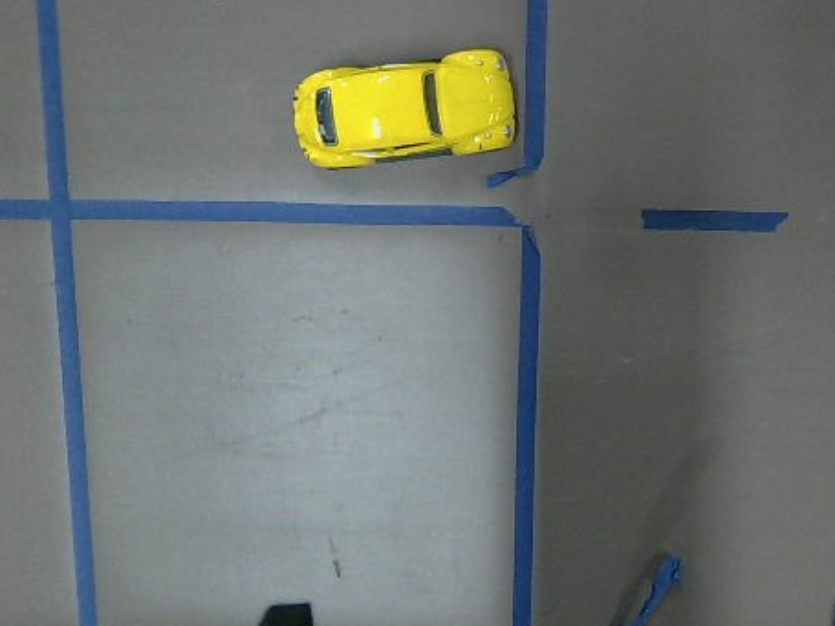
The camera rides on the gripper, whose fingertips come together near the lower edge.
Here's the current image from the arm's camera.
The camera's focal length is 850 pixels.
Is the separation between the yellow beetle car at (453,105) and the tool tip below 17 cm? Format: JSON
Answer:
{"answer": false}
